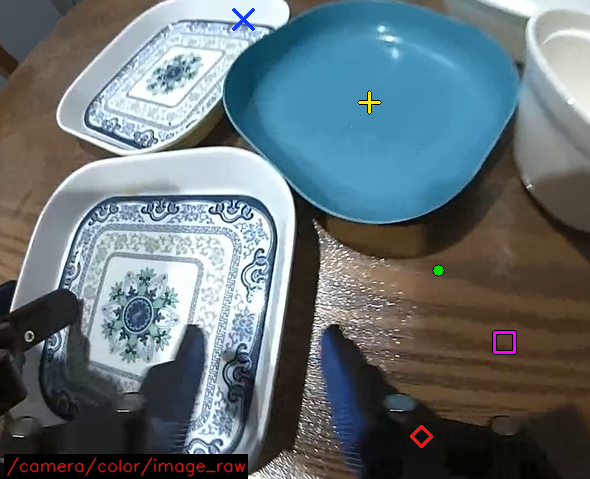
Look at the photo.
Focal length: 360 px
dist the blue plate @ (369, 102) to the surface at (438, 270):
0.09 m
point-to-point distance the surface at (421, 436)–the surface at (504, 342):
0.07 m
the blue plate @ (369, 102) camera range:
0.17 m
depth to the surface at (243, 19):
0.22 m
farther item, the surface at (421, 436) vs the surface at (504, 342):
the surface at (504, 342)
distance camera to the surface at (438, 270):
0.13 m
